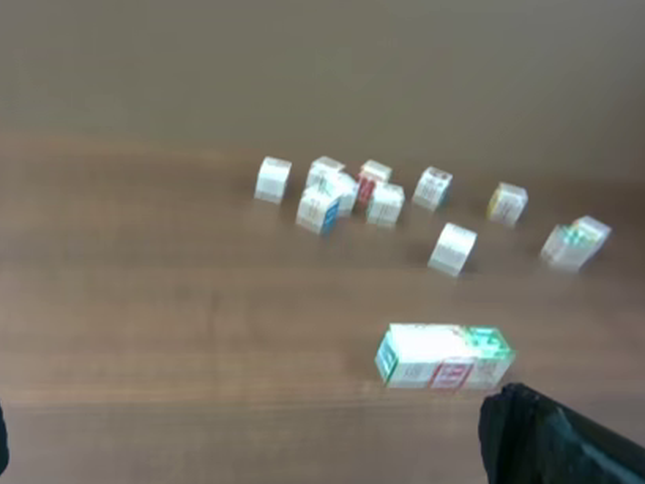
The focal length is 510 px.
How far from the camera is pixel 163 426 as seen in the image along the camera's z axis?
0.298 meters

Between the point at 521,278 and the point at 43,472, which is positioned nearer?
the point at 43,472

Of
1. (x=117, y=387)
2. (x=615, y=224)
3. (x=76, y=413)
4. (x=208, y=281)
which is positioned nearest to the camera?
(x=76, y=413)

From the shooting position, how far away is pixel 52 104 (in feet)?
1.810

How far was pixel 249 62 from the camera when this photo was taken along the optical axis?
0.590 m

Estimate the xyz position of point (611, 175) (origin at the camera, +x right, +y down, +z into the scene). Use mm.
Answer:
(432, -101, 835)

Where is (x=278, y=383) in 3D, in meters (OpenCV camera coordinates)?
(-0.031, 0.096, 0.348)

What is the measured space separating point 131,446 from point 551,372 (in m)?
0.321

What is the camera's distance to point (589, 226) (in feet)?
1.977

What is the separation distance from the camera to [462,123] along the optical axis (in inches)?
28.06

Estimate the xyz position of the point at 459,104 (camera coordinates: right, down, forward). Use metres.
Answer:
(0.177, -0.180, 0.696)

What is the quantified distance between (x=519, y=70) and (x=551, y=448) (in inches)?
27.10

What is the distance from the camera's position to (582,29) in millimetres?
678

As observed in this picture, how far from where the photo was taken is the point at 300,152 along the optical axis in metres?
0.673

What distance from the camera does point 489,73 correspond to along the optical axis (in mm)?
680

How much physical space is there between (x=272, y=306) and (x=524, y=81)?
492mm

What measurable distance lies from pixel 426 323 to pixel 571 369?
11.6 cm

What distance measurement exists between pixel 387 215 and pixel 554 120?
1.119ft

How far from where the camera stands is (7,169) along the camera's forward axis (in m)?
0.484

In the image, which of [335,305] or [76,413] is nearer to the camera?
[76,413]

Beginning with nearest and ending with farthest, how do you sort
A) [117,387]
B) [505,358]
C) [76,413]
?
[76,413] → [117,387] → [505,358]

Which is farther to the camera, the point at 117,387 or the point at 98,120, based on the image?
the point at 98,120

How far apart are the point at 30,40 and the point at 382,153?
450 millimetres
